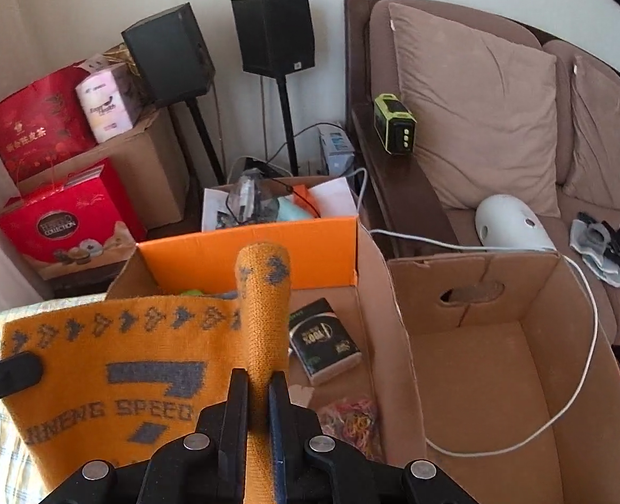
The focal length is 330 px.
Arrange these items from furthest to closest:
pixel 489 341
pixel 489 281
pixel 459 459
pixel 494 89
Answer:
pixel 494 89
pixel 489 341
pixel 489 281
pixel 459 459

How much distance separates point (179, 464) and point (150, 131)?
0.698m

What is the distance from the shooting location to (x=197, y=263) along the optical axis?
0.328 metres

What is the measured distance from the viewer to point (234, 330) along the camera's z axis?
155 mm

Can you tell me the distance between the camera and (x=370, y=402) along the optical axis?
258 millimetres

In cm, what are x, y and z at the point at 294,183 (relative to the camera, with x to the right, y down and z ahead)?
(-3.3, -16.0, 75.2)

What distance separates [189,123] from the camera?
865 millimetres

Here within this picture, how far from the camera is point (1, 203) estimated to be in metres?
0.517

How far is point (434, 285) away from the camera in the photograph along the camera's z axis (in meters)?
0.339

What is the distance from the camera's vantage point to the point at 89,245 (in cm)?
61.9

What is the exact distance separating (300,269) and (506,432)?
1.048ft

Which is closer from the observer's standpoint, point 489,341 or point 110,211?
point 489,341

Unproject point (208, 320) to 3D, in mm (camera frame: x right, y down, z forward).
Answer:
(-50, 33, 154)

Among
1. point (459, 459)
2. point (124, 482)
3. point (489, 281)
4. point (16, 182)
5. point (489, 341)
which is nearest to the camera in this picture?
point (124, 482)

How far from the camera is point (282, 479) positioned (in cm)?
6.2

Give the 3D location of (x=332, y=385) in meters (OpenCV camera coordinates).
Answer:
(0.023, 0.122, 0.286)

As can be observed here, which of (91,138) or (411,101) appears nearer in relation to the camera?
(91,138)

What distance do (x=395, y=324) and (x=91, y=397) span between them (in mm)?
207

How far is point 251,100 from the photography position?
2.930 ft

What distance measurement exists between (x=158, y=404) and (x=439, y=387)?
0.327m

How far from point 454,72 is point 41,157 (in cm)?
95.8

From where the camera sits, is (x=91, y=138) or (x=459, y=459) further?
(x=91, y=138)

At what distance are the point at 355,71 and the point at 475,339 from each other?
781mm
